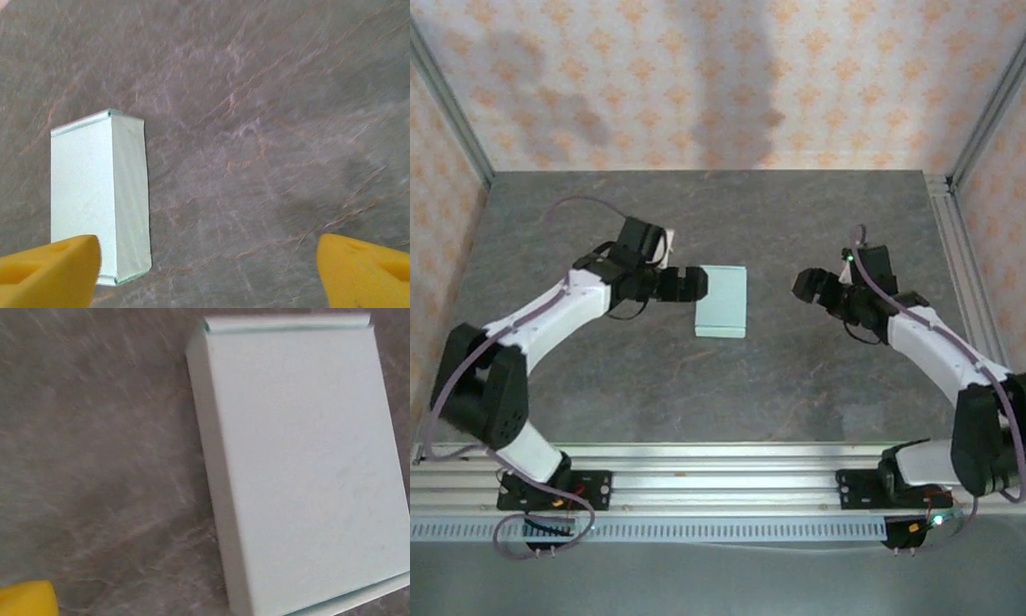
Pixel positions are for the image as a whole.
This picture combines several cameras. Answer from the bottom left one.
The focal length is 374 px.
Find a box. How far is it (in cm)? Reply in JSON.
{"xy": [311, 471], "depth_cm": 18.9}
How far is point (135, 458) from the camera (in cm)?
20.3
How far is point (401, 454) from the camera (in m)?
0.264
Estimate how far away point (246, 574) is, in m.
0.175
